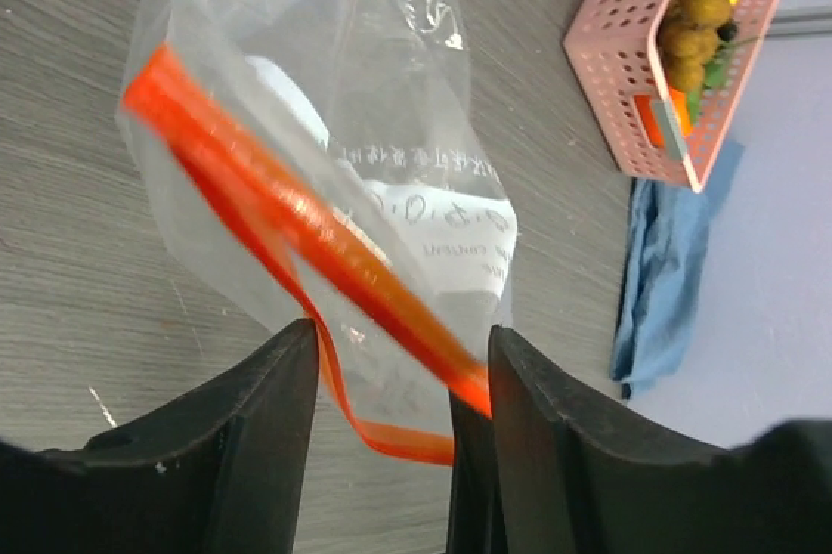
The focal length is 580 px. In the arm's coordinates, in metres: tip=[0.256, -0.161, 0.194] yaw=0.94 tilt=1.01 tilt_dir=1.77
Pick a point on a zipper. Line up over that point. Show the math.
Zipper: pixel (277, 200)
Spot straight below the gripper: (400, 334)
Error right in the picture ≈ -0.030 m
Error up in the picture ≈ 0.035 m
Picture right, in the arm's axes = (cos(yaw), sin(yaw)) = (cos(0.94), sin(0.94)) = (0.590, 0.808)
Picture up, in the arm's axes = (-sin(yaw), cos(yaw)) = (-0.808, 0.590)
Move = error right × picture right + error up × picture up = -0.030 × (0.590, 0.808) + 0.035 × (-0.808, 0.590) = (-0.046, -0.004) m
Goal = tip + move = (0.256, -0.161) + (-0.046, -0.004) = (0.210, -0.165) m
Distance to move = √((-0.046)² + (-0.004)²) = 0.046 m
Lined up before moving (within 0.02 m)? 0.046 ≥ 0.02, so no
